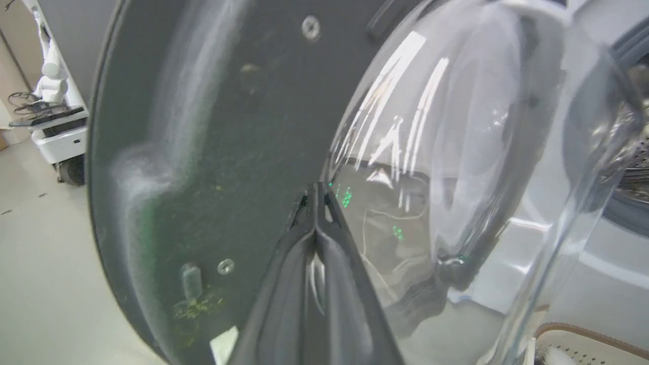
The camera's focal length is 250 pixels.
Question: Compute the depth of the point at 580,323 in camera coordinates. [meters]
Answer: Roughly 0.429m.

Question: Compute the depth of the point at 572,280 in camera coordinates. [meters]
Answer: Roughly 0.408m.

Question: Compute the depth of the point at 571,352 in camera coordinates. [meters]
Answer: Roughly 0.389m.

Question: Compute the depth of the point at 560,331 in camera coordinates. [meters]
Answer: Roughly 0.390m.

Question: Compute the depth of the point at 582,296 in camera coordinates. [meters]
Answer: Roughly 0.409m.

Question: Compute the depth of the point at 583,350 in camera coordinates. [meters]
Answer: Roughly 0.380m.

